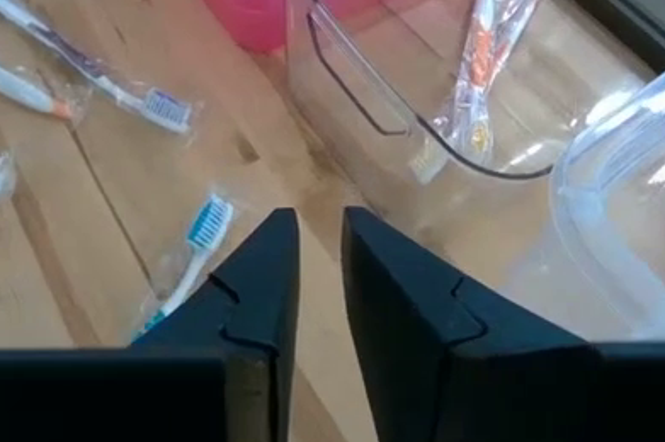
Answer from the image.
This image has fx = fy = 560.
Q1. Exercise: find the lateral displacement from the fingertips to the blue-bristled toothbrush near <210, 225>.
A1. 4.6 cm left

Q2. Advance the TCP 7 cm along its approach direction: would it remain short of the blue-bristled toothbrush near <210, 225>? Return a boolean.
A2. true

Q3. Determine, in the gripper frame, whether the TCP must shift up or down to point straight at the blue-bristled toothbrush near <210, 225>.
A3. down

